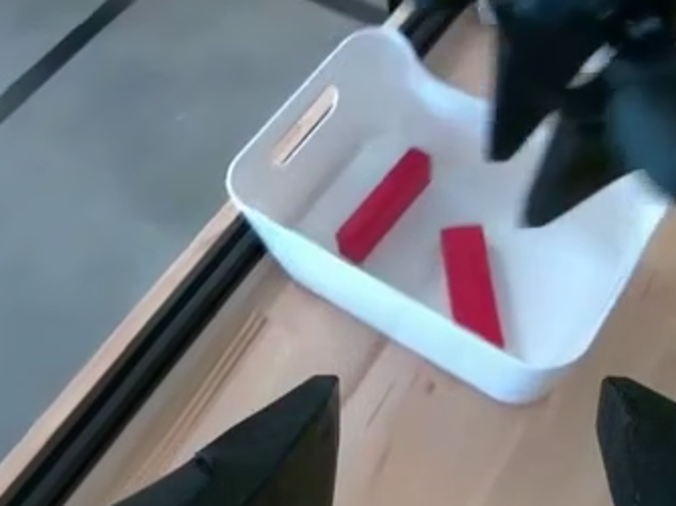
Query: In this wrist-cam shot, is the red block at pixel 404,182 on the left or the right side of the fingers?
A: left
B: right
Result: A
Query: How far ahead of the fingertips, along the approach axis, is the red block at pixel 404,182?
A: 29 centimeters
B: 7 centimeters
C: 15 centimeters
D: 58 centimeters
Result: A
